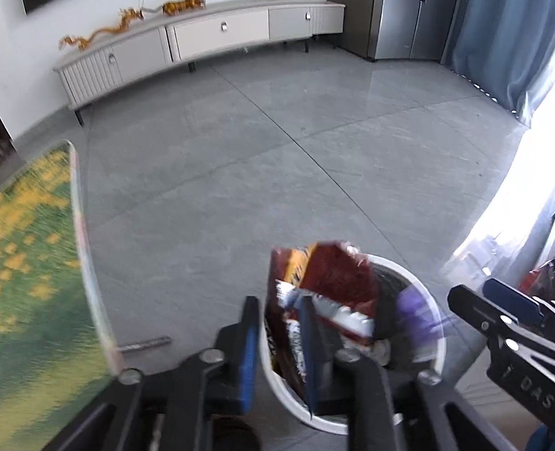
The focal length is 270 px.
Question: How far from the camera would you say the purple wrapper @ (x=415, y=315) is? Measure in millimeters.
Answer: Around 346 mm.

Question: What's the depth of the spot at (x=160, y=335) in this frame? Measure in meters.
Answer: 0.552 m, roughly.

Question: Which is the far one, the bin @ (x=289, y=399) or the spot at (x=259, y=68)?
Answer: Farther: the spot at (x=259, y=68)

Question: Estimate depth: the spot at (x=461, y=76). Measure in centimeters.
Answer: 159.4 cm.

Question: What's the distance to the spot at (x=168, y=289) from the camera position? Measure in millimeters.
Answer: The depth is 622 mm.

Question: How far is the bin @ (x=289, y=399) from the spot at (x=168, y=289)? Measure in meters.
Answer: Straight line: 0.461 m.

